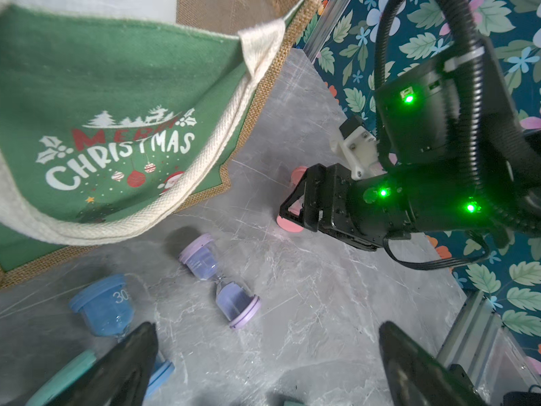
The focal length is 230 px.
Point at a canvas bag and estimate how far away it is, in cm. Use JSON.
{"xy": [91, 145], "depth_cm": 15.3}
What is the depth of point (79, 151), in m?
0.151
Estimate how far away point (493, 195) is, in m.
0.131
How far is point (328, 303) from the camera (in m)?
0.336
